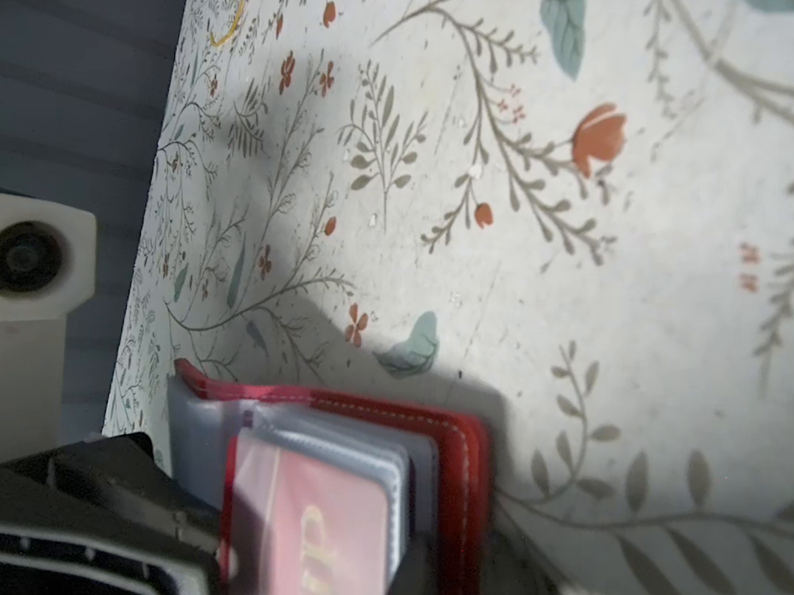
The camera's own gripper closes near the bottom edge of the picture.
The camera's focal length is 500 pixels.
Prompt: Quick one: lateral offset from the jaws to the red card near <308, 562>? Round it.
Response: Just about 0.03 m to the left.

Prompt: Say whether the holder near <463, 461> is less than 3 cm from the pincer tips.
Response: yes

